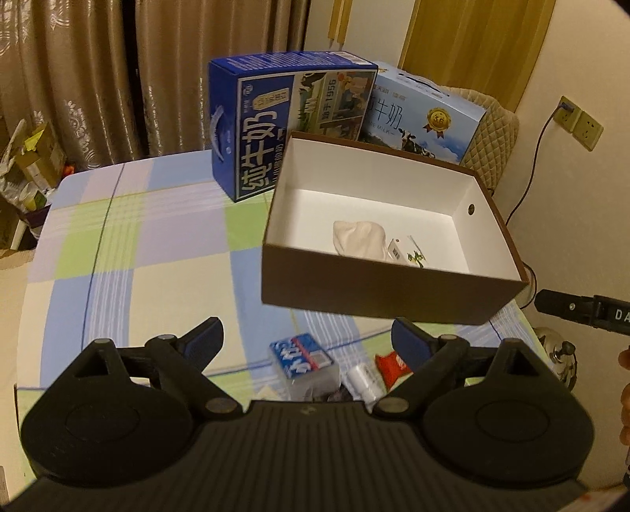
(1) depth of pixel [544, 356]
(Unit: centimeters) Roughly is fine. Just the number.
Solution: 36
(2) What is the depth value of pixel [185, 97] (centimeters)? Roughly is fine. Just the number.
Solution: 122
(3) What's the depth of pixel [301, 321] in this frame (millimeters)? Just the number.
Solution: 368
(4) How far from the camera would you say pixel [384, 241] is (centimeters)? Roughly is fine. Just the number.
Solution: 42
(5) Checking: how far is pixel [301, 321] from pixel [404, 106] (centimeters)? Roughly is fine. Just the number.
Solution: 44
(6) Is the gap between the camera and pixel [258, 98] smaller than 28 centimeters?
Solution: No.
